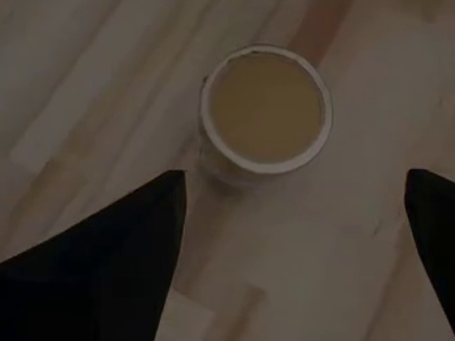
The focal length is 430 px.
How much lateral travel brings the tool tip in line with the tan-lidded jar @ (265, 99)?
0.9 cm left
How deep is the tan-lidded jar @ (265, 99) relative to the fingertips, in the gripper's pointing direction?
A: 30.5 cm B: 8.2 cm C: 15.8 cm D: 58.9 cm
B
